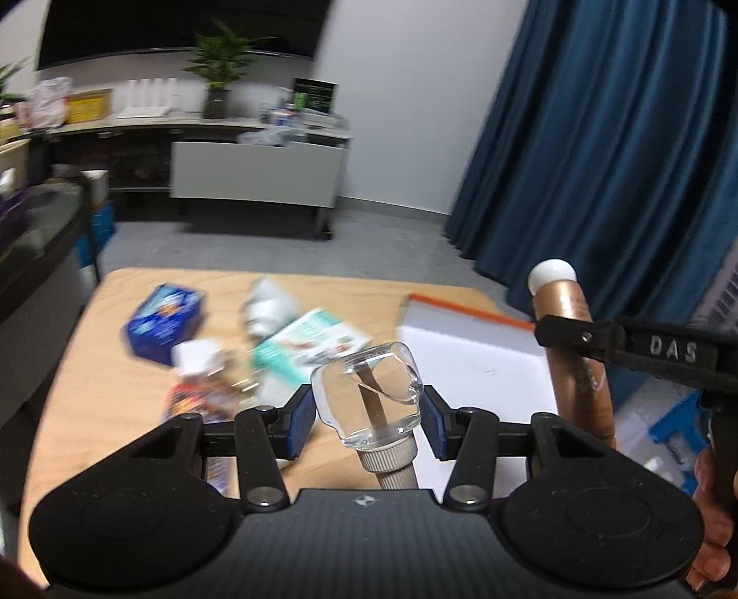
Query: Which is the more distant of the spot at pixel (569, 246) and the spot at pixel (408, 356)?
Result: The spot at pixel (569, 246)
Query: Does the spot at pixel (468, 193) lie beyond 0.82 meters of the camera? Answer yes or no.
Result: Yes
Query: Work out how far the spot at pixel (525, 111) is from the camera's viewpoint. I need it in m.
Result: Approximately 1.22 meters
